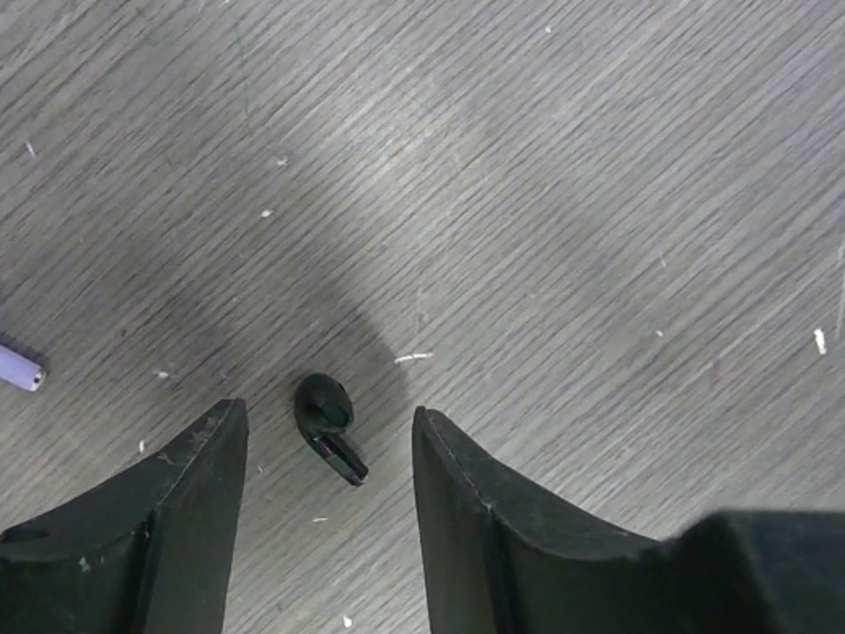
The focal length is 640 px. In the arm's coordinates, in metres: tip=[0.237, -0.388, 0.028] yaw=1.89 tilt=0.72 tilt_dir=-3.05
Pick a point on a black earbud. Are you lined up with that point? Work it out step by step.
Black earbud: pixel (323, 406)
Spot straight below the gripper: (324, 413)
Error right in the picture ≈ -0.001 m
Error up in the picture ≈ 0.001 m
Picture right, in the arm's axes = (cos(yaw), sin(yaw)) = (cos(1.89), sin(1.89)) = (-0.314, 0.949)
Picture up, in the arm's axes = (-sin(yaw), cos(yaw)) = (-0.949, -0.314)
Move = error right · picture right + error up · picture up = -0.001 · (-0.314, 0.949) + 0.001 · (-0.949, -0.314) = (-0.001, -0.001) m
Goal = tip + move = (0.237, -0.388) + (-0.001, -0.001) = (0.236, -0.389) m
Length of the move = √((-0.001)² + (-0.001)²) = 0.001 m
Lined up (within 0.02 m)? 0.001 < 0.02, so yes
